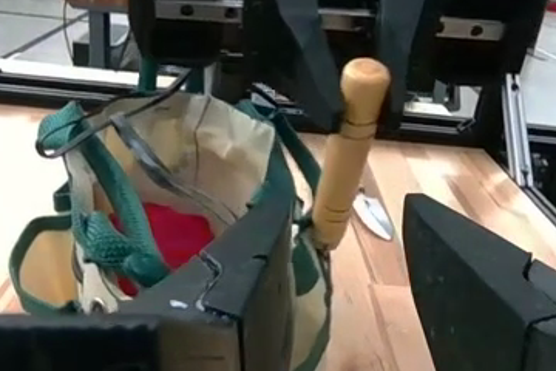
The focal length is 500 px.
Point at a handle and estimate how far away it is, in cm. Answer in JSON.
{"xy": [366, 79], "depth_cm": 17.2}
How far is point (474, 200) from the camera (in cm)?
56.5
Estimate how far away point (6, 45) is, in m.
3.48
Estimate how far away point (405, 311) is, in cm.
38.2
